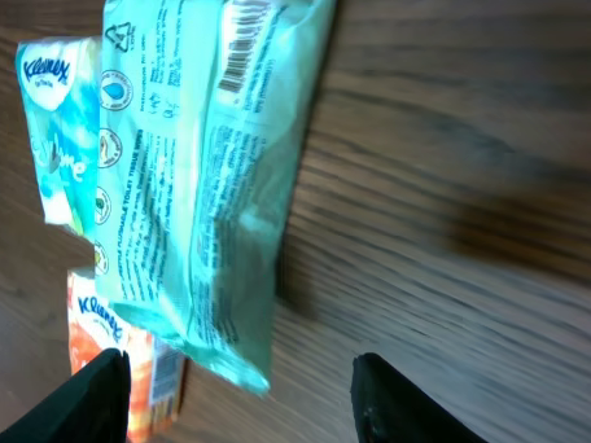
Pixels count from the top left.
In this picture, how far from the camera is the surface at (552, 117)? (Unit: inches) Tell me briefly.
=> Approximately 3.9 inches.
What's the depth of the surface at (191, 148) in this frame? (Unit: inches) Answer in a sentence.
=> That's 4.8 inches.
Quick one: depth of the surface at (504, 57)? (Unit: inches) Answer in a sentence.
=> The surface at (504, 57) sits about 3.9 inches away.
Would you say the surface at (423, 362) sits under 10 inches away from the camera? Write 1 for yes and 0 for no.
=> 1
please estimate depth for the surface at (471, 214)
(Unit: inches) Answer in a sentence.
=> Its depth is about 4.5 inches.
Tell me the distance from the viewpoint to the surface at (249, 337). (Unit: inches) Answer in a sentence.
=> I'd estimate 5.2 inches.
Depth to the surface at (97, 211), please. (Unit: inches) Tell me briefly.
=> About 5.3 inches.
How distant is the surface at (249, 337) from the surface at (504, 57)? (Unit: inches) Tell me briefly.
=> Close to 4.0 inches.
